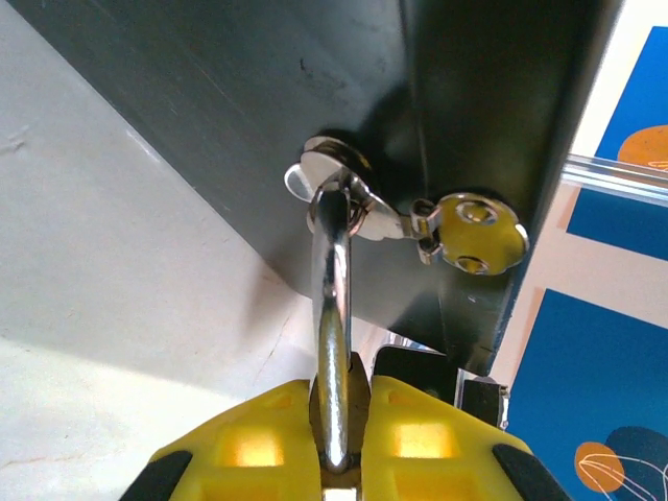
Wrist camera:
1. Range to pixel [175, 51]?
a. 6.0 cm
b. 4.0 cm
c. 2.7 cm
a
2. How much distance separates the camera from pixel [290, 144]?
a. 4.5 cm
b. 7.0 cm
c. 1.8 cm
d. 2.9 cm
b
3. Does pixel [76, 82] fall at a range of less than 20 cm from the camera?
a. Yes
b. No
a
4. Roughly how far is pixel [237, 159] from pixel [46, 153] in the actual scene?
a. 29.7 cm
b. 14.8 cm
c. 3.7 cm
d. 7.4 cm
c
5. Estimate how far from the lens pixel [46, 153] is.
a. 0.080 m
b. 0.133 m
a
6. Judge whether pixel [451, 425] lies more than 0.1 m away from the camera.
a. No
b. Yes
a
